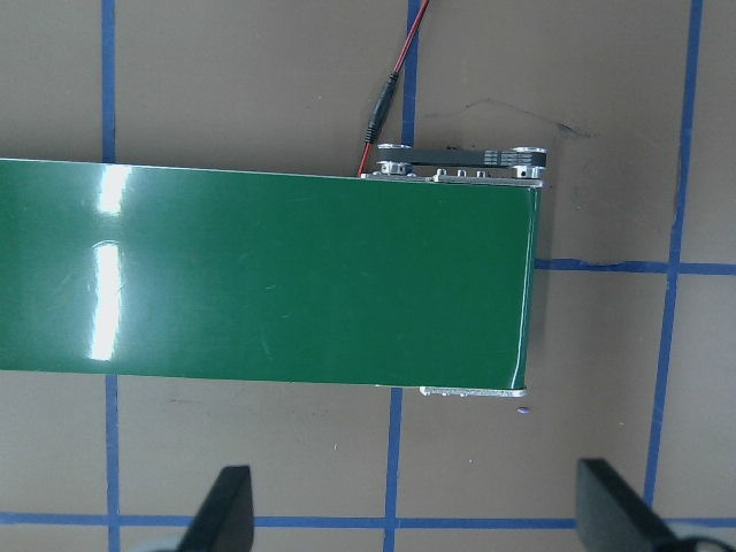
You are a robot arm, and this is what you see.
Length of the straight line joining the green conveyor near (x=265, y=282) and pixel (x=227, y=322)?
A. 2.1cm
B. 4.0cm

B

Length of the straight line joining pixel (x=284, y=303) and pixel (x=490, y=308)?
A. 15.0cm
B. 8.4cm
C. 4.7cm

A

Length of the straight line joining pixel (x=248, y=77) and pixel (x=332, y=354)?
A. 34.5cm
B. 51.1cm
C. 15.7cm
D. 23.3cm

D

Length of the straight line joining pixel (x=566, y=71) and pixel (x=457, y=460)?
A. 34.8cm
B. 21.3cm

A

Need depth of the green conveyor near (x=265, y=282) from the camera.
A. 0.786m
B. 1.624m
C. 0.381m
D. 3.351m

C

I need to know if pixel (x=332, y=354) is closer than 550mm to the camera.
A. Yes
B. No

A

